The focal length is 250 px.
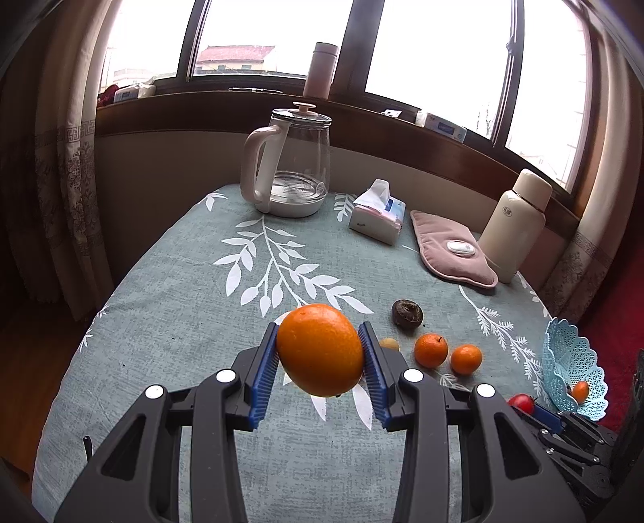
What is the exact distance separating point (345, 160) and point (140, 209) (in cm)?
67.1

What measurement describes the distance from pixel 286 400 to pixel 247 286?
0.473ft

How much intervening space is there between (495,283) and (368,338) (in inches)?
16.42

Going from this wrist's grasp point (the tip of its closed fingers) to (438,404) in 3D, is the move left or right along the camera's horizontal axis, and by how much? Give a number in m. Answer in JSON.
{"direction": "right", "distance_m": 0.036}

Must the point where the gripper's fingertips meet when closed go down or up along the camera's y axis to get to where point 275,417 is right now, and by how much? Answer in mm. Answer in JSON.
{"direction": "down", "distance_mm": 91}

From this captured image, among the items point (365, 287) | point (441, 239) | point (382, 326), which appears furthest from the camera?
point (441, 239)

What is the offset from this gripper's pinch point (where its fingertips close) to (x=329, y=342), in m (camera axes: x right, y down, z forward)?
(0.004, -0.004, -0.035)

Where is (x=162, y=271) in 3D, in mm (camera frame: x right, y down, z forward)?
(-194, 7, 263)

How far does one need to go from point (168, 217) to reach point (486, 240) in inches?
34.66

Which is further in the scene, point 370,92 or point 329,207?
point 370,92

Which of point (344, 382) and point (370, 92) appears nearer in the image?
point (344, 382)

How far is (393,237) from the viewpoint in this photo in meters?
0.434

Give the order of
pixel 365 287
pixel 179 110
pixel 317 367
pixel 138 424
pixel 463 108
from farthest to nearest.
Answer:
pixel 463 108
pixel 179 110
pixel 365 287
pixel 317 367
pixel 138 424

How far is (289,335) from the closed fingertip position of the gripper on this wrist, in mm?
34

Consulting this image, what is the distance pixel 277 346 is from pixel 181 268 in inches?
9.21

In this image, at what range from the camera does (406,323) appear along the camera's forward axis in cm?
28.0

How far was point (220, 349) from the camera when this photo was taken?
0.706 feet

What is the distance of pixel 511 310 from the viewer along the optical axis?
1.181 feet

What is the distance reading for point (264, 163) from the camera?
15.52 inches

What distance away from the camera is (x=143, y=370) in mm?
167

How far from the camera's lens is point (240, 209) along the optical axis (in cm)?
42.7

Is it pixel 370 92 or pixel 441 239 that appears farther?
pixel 370 92

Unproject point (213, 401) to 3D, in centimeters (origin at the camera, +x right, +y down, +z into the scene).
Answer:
(-3.2, 4.1, 6.1)

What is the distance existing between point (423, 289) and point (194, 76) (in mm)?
895

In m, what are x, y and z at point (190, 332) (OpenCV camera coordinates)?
(-0.128, 0.067, 0.217)

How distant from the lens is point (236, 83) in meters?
0.568

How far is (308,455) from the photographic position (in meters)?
0.154
